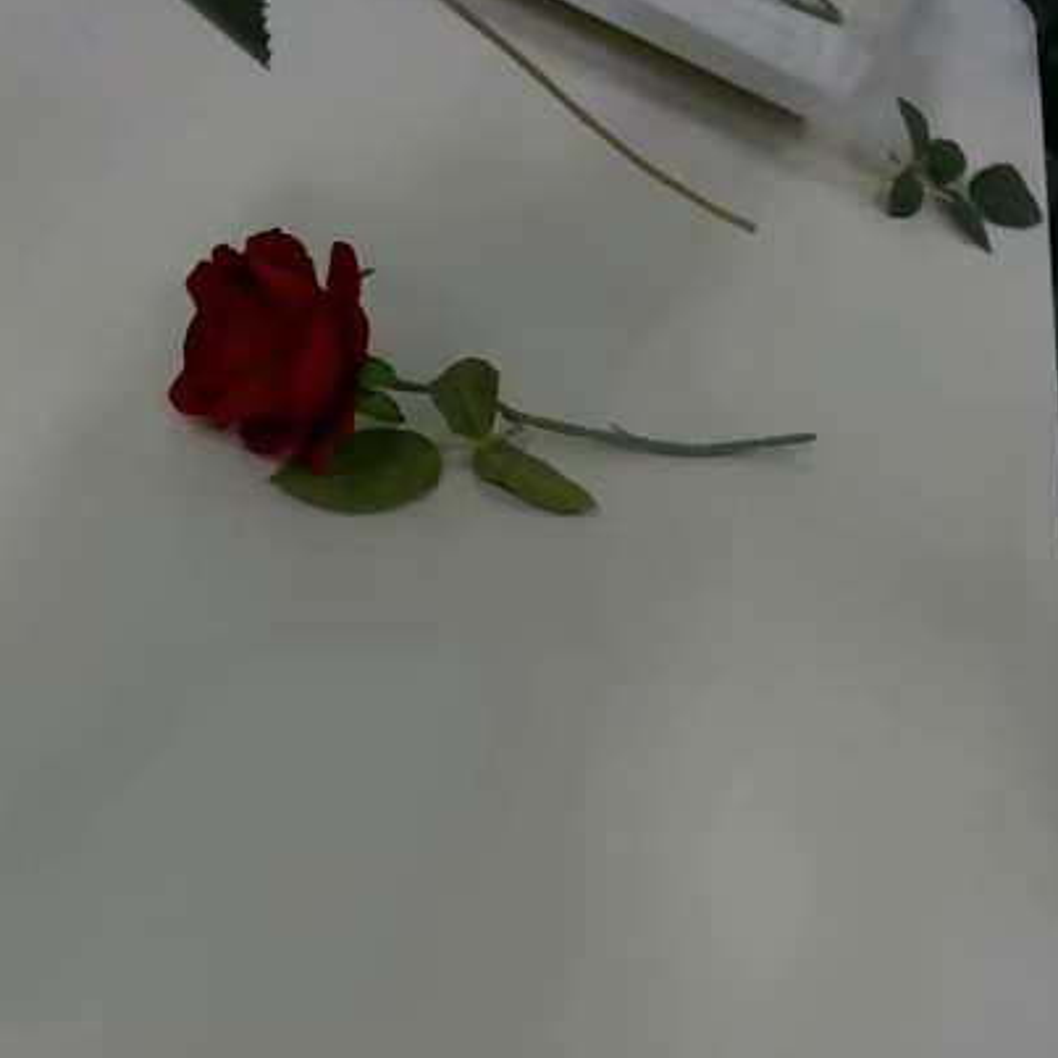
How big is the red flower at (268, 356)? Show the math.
Actual size ≈ 8.5 cm
Edge pixels: (250, 449), (293, 237)
Apparent size = √((293 - 250)² + (449 - 237)²) = 216 px
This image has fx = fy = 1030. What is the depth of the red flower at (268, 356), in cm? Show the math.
Distance from the camera = focal length · actual size / apparent size = 1030 · 8.5 / 216 = 40.5 cm
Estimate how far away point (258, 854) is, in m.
0.36
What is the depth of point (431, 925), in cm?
36.3
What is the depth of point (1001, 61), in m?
0.86
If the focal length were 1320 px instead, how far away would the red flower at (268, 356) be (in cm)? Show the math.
Distance from the camera = focal length · actual size / apparent size = 1320 · 8.5 / 216 = 51.9 cm
